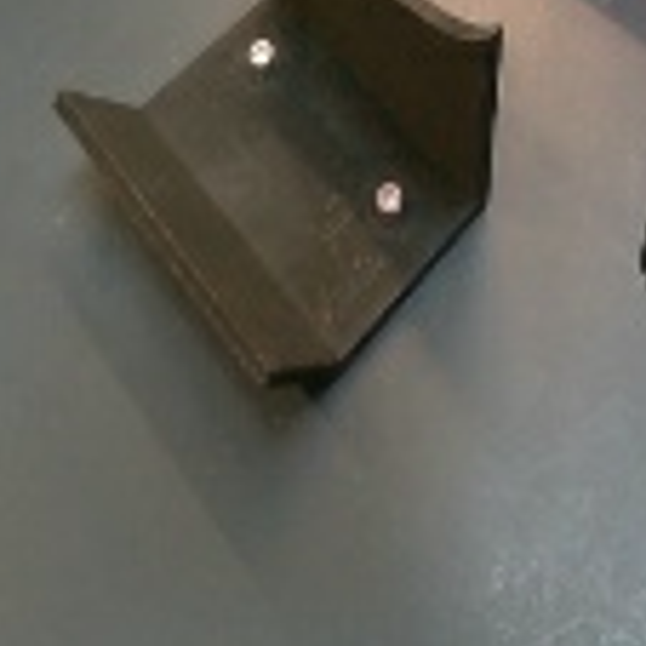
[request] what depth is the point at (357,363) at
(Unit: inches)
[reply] 12.6 inches
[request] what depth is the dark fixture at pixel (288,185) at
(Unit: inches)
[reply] 13.5 inches
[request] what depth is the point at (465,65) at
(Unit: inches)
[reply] 11.4 inches
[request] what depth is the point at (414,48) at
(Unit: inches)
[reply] 12.2 inches
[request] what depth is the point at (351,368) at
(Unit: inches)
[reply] 12.5 inches
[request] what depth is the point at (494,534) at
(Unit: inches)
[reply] 11.5 inches
